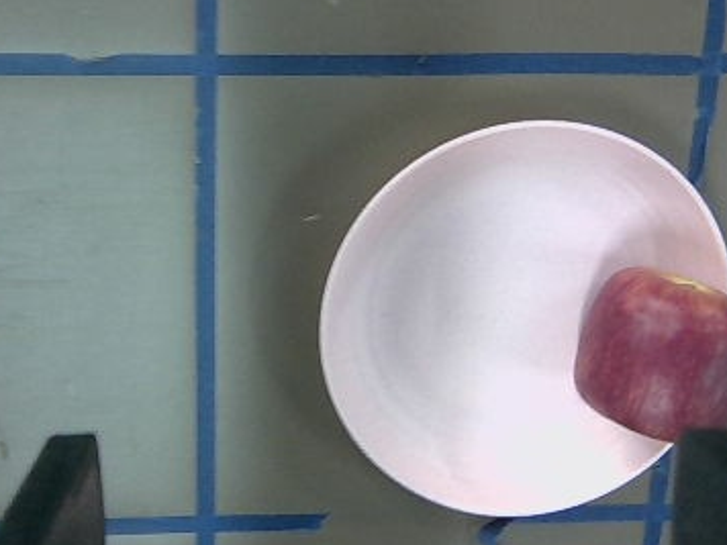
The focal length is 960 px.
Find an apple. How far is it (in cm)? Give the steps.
Location: (664, 345)
Edge pixels: (638, 432), (688, 281)
Apparent size = sqrt((688 - 638)^2 + (432 - 281)^2) = 159 px
Physical size ≈ 7.1 cm
Distance from the camera = focal length * physical size / apparent size = 960 * 7.1 / 159 = 42.9 cm
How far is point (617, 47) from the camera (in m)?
0.452
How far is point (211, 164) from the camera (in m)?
0.455
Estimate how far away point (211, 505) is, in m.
0.503
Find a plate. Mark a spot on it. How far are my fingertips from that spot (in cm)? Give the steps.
Where the fingertips would meet: pixel (385, 457), depth ≈ 15.9 cm
Plate: pixel (470, 268), depth ≈ 47.2 cm
Forward = object depth - fingertip depth = 47.2 - 15.9 = 31.3 cm
Right of the fingertips ≈ 6.4 cm
Down from the fingertips ≈ -1.7 cm
Total distance = sqrt(forward^2 + right^2 + down^2) = sqrt(31.3^2 + 6.4^2 + (-1.7)^2) = 32.0 cm
